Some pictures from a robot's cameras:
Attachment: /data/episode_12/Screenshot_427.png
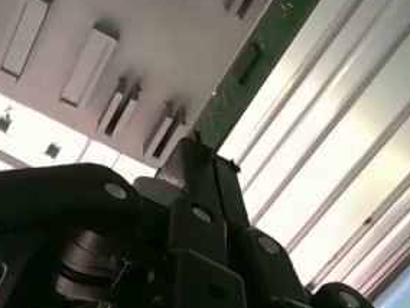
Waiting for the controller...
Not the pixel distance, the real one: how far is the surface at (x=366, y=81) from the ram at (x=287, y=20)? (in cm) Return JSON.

{"answer_cm": 25.2}

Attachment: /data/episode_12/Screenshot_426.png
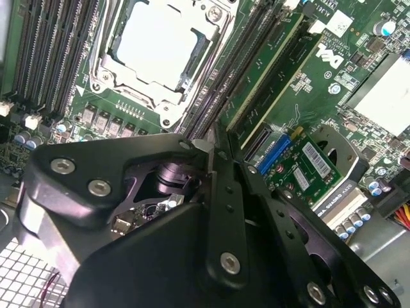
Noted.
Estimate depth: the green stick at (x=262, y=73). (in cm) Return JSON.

{"answer_cm": 15.3}

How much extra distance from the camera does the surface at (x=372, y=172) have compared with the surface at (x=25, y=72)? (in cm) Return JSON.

{"answer_cm": 3.7}

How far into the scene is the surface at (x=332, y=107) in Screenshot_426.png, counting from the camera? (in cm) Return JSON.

{"answer_cm": 18.6}

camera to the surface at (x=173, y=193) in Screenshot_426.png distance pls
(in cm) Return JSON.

{"answer_cm": 11.3}

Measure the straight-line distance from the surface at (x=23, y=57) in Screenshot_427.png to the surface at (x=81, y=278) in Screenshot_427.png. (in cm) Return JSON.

{"answer_cm": 29.1}

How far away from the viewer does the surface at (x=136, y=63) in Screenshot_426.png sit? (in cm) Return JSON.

{"answer_cm": 16.8}

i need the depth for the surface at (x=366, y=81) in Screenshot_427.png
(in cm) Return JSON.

{"answer_cm": 40.8}

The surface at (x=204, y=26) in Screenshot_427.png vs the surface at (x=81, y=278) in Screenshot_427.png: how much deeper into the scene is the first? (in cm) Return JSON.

{"answer_cm": 26.8}

